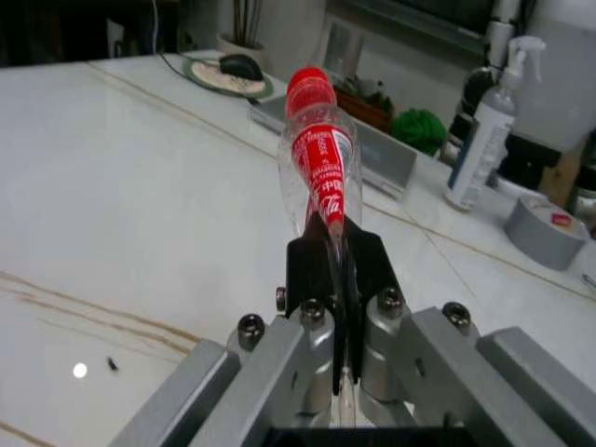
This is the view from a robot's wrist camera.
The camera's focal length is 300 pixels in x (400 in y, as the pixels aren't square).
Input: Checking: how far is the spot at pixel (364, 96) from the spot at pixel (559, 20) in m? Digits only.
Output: 1.46
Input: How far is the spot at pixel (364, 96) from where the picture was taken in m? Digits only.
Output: 2.02
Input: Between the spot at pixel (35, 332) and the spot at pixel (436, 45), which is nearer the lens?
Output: spot at pixel (35, 332)
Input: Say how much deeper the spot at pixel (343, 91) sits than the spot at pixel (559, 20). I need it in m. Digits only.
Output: 1.42
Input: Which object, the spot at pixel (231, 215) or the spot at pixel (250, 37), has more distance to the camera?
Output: spot at pixel (250, 37)
